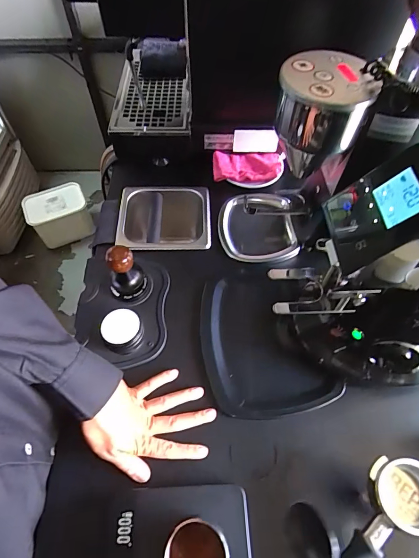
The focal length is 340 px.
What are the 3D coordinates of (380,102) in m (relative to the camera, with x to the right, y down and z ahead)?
(0.199, -0.205, 0.400)

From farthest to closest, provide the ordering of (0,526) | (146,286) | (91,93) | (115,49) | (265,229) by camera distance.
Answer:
(91,93), (115,49), (265,229), (146,286), (0,526)

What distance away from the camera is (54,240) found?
1713 millimetres

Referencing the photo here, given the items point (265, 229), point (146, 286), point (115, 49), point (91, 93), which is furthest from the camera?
point (91, 93)

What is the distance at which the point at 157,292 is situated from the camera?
586mm

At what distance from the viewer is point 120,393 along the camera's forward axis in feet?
1.401

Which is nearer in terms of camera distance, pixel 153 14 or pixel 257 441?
pixel 257 441

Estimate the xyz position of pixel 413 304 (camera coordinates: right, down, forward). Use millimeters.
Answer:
(234, 29, 394)

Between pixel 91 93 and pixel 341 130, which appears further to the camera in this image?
pixel 91 93

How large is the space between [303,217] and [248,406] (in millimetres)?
322

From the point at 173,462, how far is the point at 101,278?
317 millimetres

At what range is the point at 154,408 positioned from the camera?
0.470 m

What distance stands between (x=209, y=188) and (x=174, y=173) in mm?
106

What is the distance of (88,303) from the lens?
0.566 metres

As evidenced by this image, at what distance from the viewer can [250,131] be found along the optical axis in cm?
68.4

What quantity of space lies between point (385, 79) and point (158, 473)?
0.548m

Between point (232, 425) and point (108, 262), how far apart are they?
289 millimetres

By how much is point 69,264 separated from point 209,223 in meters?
1.334

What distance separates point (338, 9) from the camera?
1.604 ft

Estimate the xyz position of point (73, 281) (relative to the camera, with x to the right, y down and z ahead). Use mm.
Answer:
(-698, 11, 1763)

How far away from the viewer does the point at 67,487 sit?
1.382 feet

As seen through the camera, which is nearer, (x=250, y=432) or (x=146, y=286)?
(x=250, y=432)

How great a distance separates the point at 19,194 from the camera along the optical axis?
64.36 inches
